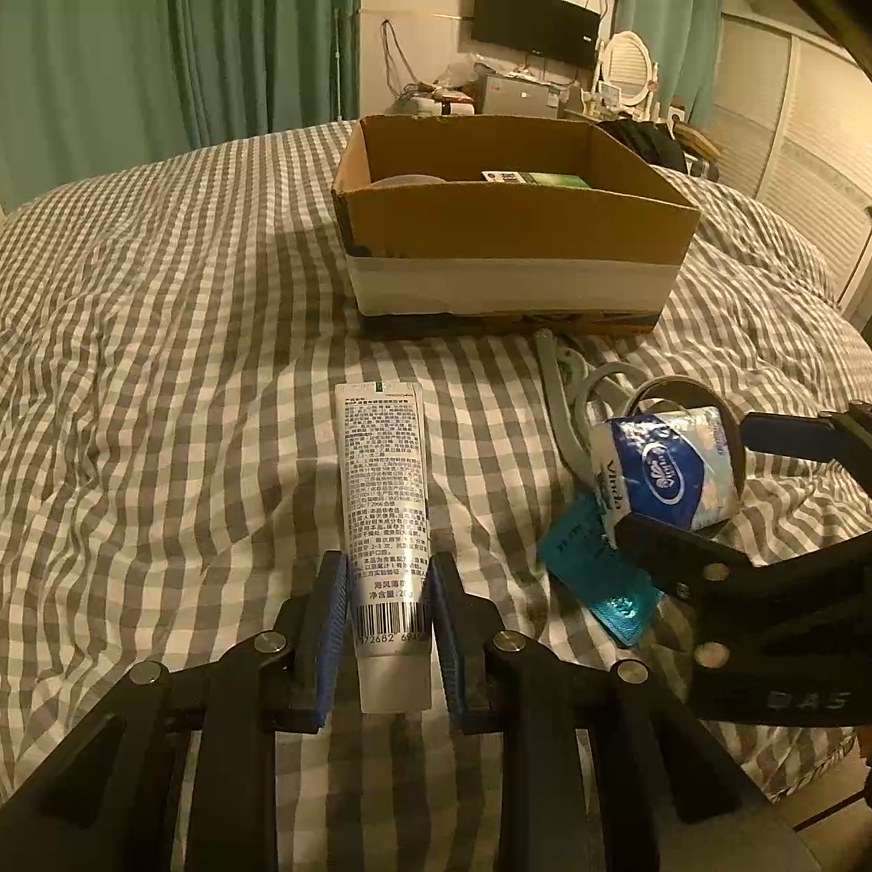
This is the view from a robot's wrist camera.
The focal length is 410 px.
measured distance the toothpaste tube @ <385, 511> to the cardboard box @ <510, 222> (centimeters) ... 17
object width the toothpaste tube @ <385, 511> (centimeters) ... 3
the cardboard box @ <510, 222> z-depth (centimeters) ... 19
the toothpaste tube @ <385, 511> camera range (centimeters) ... 12
